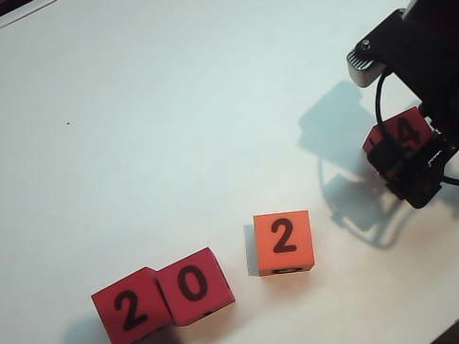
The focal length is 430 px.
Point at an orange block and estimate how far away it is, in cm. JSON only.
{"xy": [283, 235], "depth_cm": 39.2}
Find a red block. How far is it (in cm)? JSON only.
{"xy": [195, 287], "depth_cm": 37.4}
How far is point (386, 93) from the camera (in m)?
0.496
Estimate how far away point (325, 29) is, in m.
0.517
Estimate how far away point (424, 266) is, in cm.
43.9
